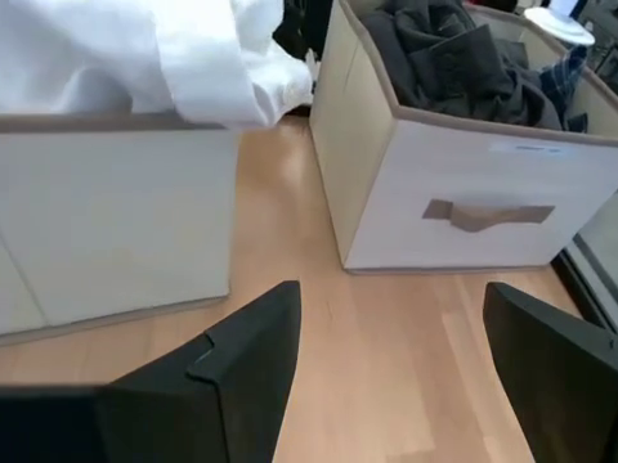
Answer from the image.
How far should the end effector advance along its axis to be level with the cloth seen at [460, 76]?
Answer: 36.9 cm
To get my fingers lined up with the cloth seen at [460, 76], which way and how far do I move sideways?
Answer: right by 9.6 cm
How far must I push the gripper forward so the fingertips line up with the white fabric seen at [48, 55]?
Answer: 15.9 cm
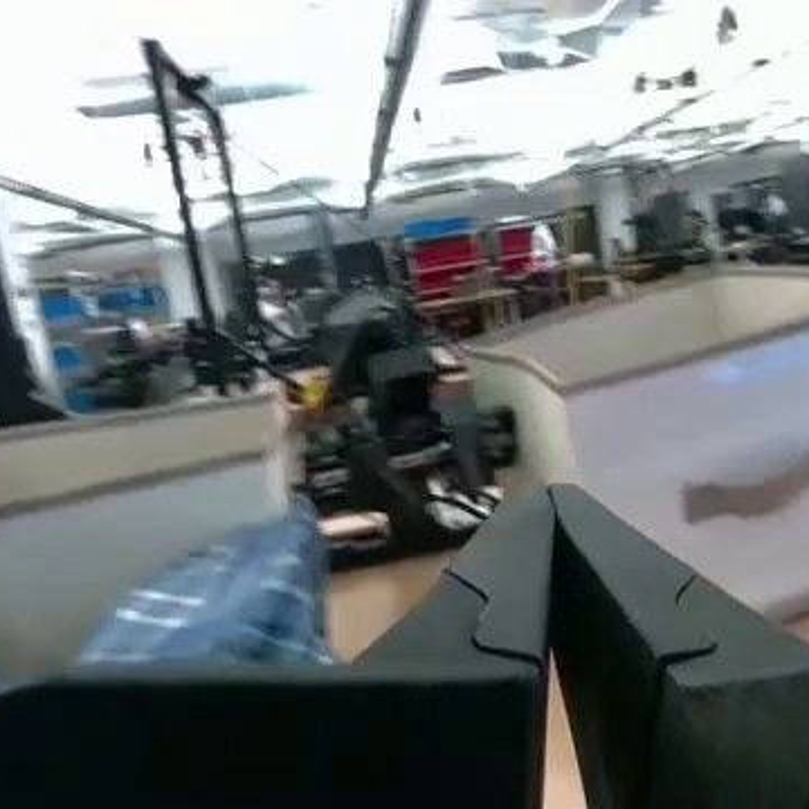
How far should the end effector advance along its axis to be level with the blue-and-white plaid fabric shirt seen at [234, 603]?
Answer: 17.2 cm
To get my fingers lined up with the blue-and-white plaid fabric shirt seen at [234, 603], which way and how far do I move sideways?
Answer: left by 11.7 cm
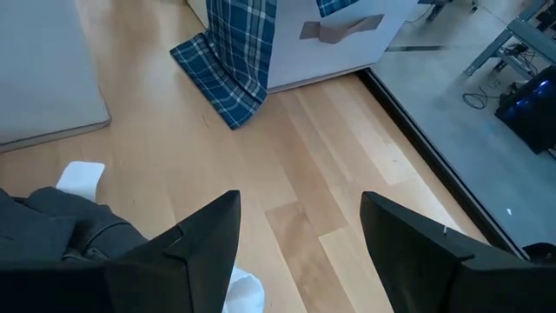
How far should the end effector advance along its axis to be level with the white fabric seen at [246, 291]?
Answer: 10.3 cm
To get my fingers lined up with the blue-and-white plaid fabric shirt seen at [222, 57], which way and how far do I move sideways?
Answer: left by 8.7 cm
